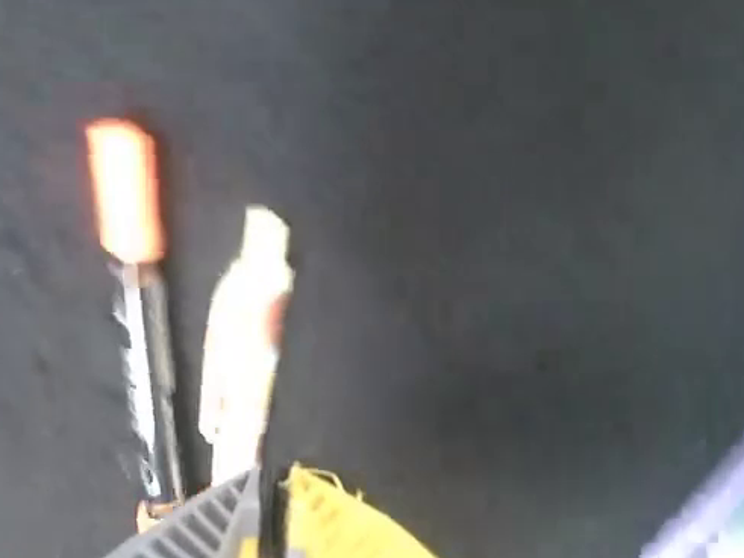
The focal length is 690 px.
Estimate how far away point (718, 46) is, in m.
0.130
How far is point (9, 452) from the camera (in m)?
0.189
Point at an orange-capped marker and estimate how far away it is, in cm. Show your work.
Pixel: (121, 147)
Edge pixels: (118, 120), (134, 263)
Apparent size = √((134 - 118)² + (263 - 120)²) = 144 px
Physical size ≈ 2.9 cm
Distance from the camera = focal length × physical size / apparent size = 690 × 2.9 / 144 = 13.9 cm
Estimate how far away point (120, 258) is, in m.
0.149
